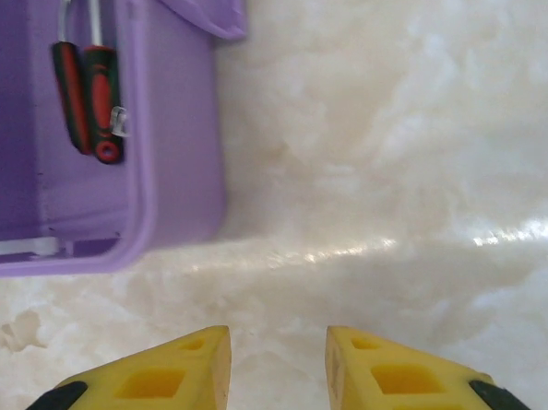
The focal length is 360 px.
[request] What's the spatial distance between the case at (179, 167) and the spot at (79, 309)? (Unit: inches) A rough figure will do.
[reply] 6 in
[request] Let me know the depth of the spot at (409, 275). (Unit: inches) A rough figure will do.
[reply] 6 in
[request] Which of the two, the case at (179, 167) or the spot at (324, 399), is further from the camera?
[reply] The spot at (324, 399)
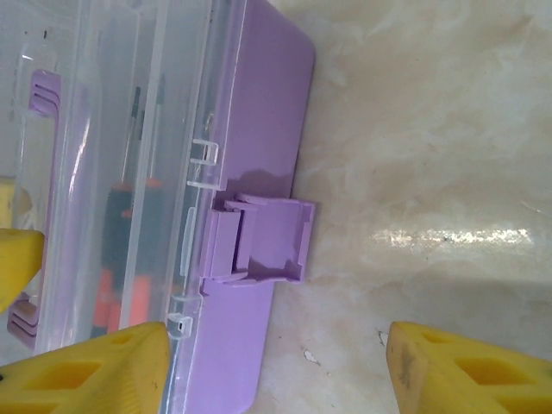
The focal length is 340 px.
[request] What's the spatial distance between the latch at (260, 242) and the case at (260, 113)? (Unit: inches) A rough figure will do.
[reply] 3 in
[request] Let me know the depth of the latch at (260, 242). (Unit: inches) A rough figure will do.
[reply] 7 in
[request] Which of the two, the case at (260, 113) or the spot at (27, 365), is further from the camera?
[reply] The case at (260, 113)
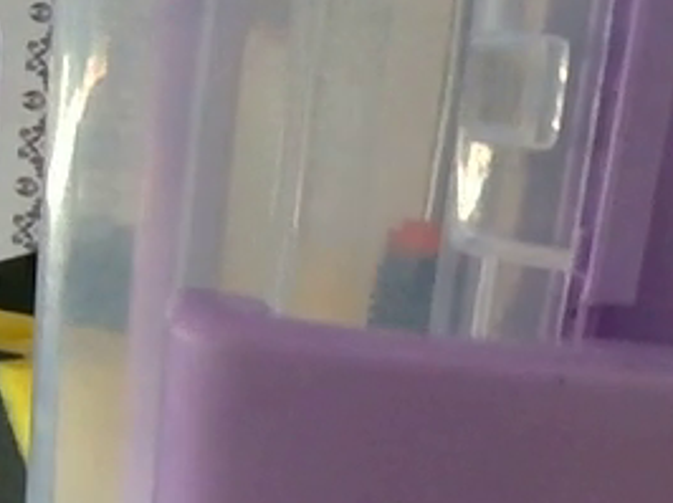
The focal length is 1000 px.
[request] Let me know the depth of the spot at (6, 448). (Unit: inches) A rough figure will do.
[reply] 6 in
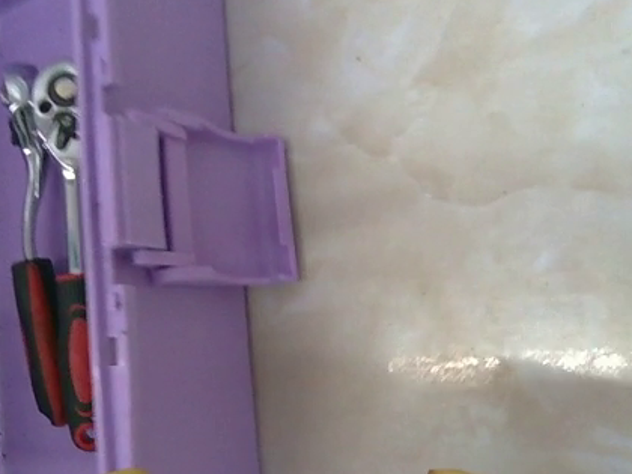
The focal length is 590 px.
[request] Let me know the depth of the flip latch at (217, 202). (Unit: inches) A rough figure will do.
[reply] 7 in
